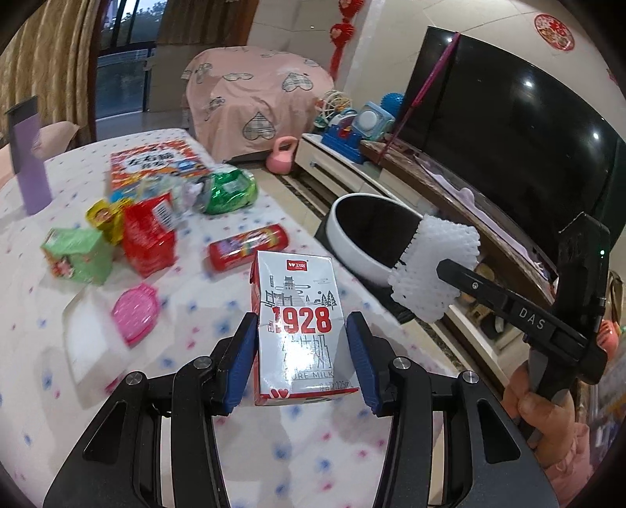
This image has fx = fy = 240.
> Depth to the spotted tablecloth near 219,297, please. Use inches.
8.9
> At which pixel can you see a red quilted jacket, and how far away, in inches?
Not in the image
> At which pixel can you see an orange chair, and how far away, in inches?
Orange chair not visible
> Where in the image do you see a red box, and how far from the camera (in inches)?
148,235, 7.7 in
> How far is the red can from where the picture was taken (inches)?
10.0
